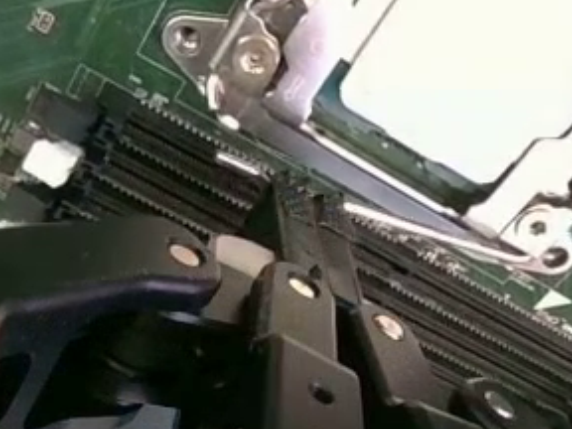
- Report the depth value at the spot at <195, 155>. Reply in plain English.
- It's roughly 16.4cm from the lens.
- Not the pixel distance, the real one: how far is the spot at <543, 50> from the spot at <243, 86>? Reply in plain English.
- About 5.6cm apart.
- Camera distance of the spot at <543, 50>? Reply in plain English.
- It's 14.9cm away.
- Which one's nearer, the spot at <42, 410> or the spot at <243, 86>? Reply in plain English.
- The spot at <42, 410> is nearer the lens.
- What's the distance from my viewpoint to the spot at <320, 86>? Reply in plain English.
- Approximately 15.2cm.
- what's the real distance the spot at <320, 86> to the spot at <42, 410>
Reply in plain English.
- Looks like 8.1cm.
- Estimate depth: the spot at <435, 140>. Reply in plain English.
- The depth is 15.7cm.
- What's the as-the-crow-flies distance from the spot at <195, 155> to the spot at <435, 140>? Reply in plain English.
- My estimate is 4.8cm.
